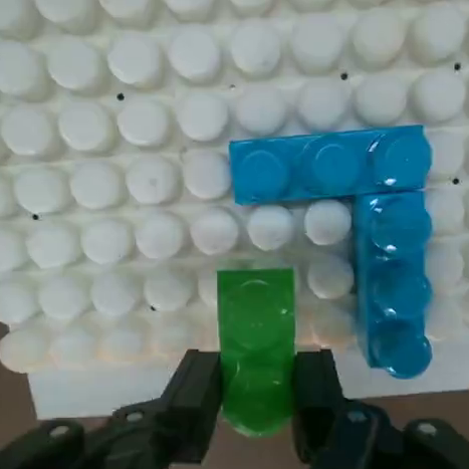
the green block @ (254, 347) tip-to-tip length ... 6 cm
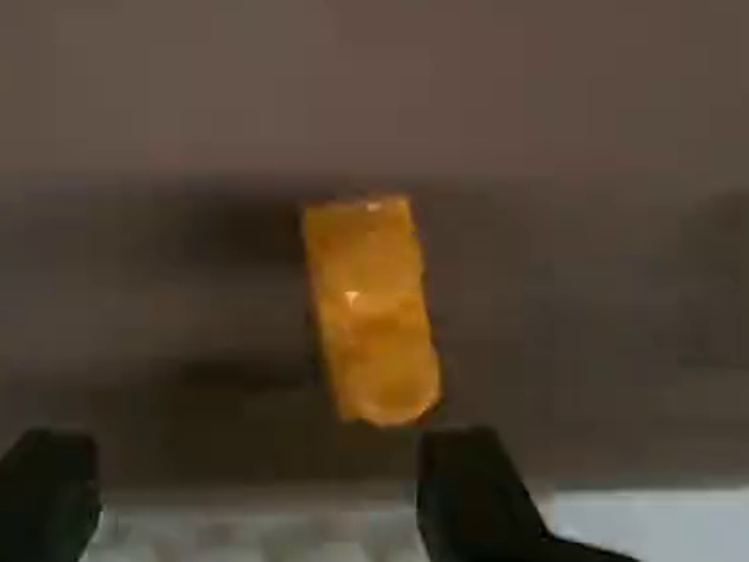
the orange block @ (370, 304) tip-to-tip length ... 6 cm
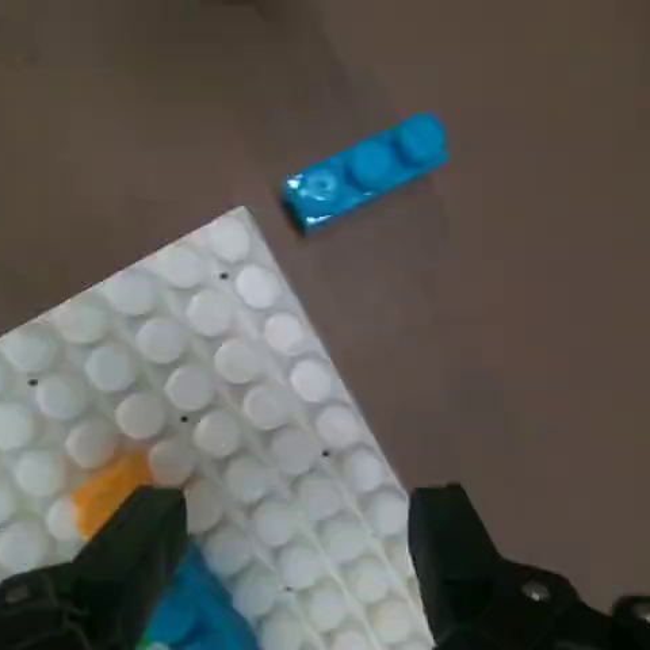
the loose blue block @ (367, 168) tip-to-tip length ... 11 cm
